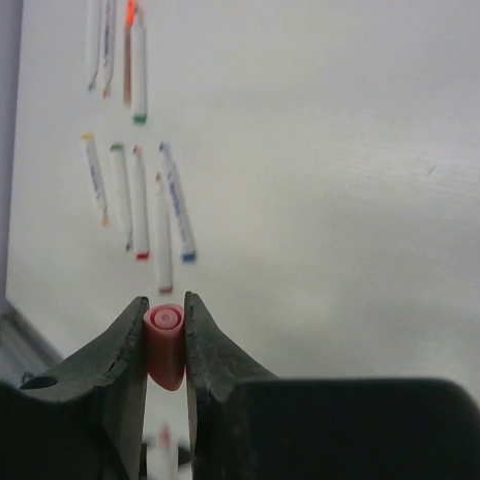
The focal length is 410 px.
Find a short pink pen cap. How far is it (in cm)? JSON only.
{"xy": [165, 347], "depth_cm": 11.8}
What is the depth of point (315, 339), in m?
0.268
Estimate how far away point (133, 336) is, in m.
0.102
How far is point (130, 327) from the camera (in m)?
0.109
